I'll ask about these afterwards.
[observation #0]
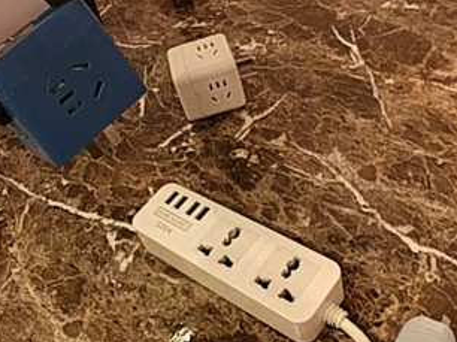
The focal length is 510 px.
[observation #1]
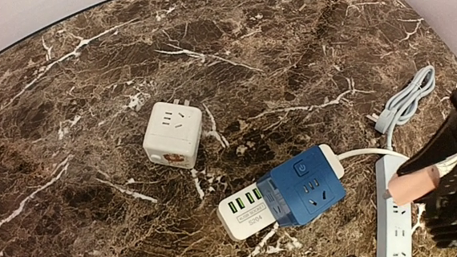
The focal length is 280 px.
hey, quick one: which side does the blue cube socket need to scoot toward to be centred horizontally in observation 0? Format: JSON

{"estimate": "right"}

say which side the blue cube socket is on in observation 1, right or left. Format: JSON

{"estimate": "right"}

